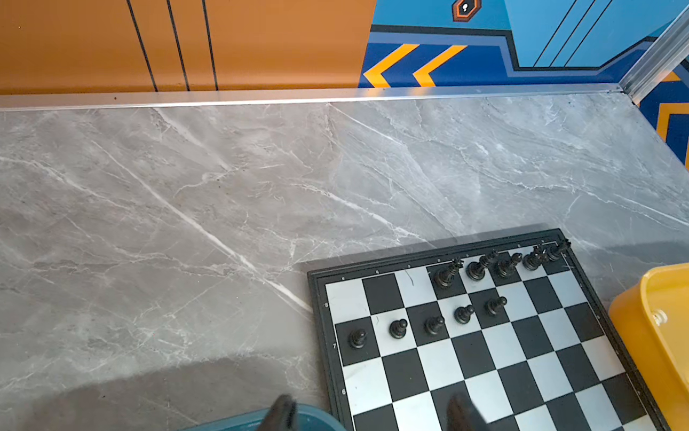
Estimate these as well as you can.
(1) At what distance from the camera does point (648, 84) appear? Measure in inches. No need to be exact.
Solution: 26 inches
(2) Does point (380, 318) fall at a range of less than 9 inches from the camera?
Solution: no
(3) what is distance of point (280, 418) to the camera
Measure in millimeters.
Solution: 85 millimeters
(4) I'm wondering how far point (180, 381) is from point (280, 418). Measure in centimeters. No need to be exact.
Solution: 27 centimeters
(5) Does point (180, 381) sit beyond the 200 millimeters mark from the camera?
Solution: yes
